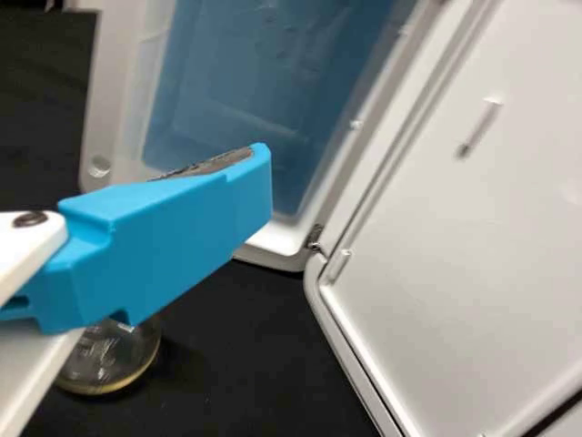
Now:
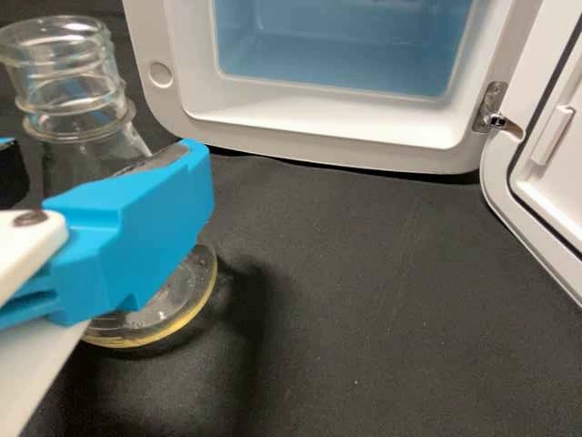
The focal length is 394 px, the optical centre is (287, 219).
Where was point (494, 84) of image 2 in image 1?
[317, 225]
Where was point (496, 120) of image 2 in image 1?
[315, 247]
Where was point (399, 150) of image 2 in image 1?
[259, 250]
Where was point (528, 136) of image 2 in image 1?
[329, 261]
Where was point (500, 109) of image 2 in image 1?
[318, 240]
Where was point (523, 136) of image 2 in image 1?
[326, 260]
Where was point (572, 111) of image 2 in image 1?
[349, 254]
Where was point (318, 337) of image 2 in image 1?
[186, 371]
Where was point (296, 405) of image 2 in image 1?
[166, 413]
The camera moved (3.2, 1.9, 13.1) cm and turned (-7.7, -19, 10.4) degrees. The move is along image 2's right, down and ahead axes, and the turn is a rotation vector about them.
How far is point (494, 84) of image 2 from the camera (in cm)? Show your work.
In image 1: (317, 225)
Lens distortion: small
With the camera's turn undone = (317, 225) rotated by (7.7, 19, -10.4) degrees = (453, 151)
Shift in y = 151 − 84 = 67 px
Pixels from centre = 151 − 219 = -68 px
Depth = (focal length × move down − pixels from centre × move ahead) ÷ shift = (394 × 1.9 − (-68) × 13.1) ÷ 67 = (748.6 − (-890.8)) ÷ 67 = 1639.4 ÷ 67 = 24.5 cm
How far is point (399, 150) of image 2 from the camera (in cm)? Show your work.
In image 1: (259, 250)
Lens distortion: small
With the camera's turn undone = (259, 250) rotated by (7.7, 19, -10.4) degrees = (393, 189)
Shift in y = 189 − 150 = 39 px
Pixels from centre = 189 − 219 = -30 px
Depth = (focal length × move down − pixels from centre × move ahead) ÷ shift = (394 × 1.9 − (-30) × 13.1) ÷ 39 = (748.6 − (-393)) ÷ 39 = 1141.6 ÷ 39 = 29.3 cm
